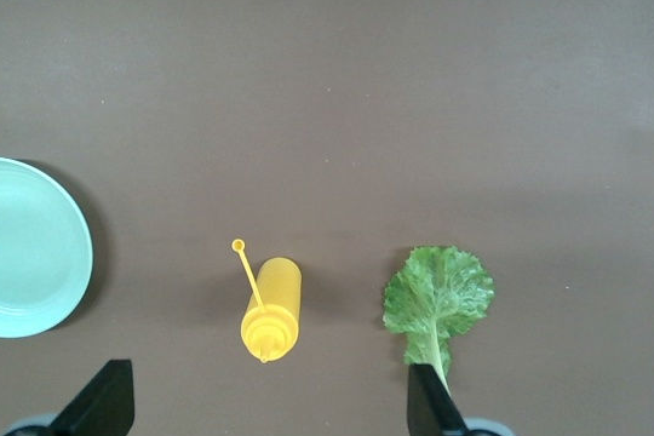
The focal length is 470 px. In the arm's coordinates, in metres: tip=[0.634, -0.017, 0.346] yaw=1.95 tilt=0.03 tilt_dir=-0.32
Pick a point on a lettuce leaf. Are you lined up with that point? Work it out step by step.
Lettuce leaf: pixel (439, 298)
Where the gripper would land: (299, 213)
Error right in the image: about 0.149 m
Error up in the image: about -0.092 m
Image right, in the arm's axes = (cos(yaw), sin(yaw)) = (cos(1.95), sin(1.95)) = (-0.370, 0.929)
Image up, in the arm's axes = (-sin(yaw), cos(yaw)) = (-0.929, -0.370)
Move = error right * image right + error up * image up = 0.149 * (-0.370, 0.929) + (-0.092) * (-0.929, -0.370) = (0.030, 0.172) m
New position = tip + move = (0.634, -0.017) + (0.030, 0.172) = (0.664, 0.155) m
Distance to move = sqrt(0.030^2 + 0.172^2) = 0.175 m
Lined up (within 0.02 m)? 0.175 >= 0.02, so no
